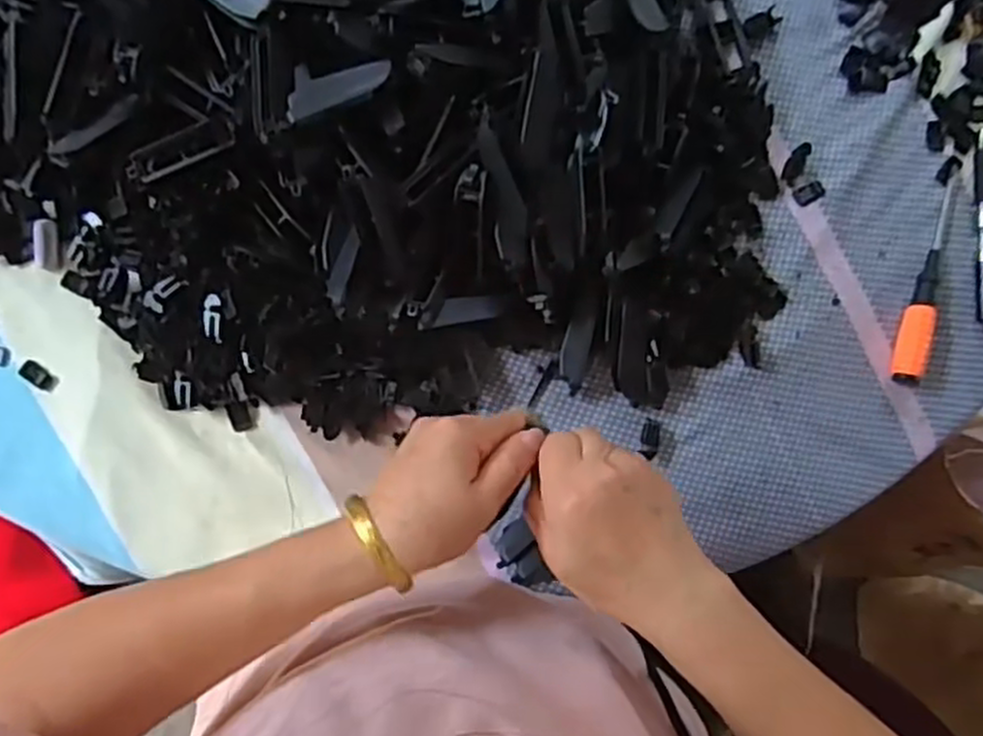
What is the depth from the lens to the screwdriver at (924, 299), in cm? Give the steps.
Edges: (955, 169), (895, 380)
Actual size parallel to the image plane: about 15.6 cm
Size in the image = sqrt((955 - 895)^2 + (380 - 169)^2) = 219 px
Focal length: about 770 px
Depth = focal length * actual size / size in the image = 770 * 15.6 / 219 = 54.8 cm
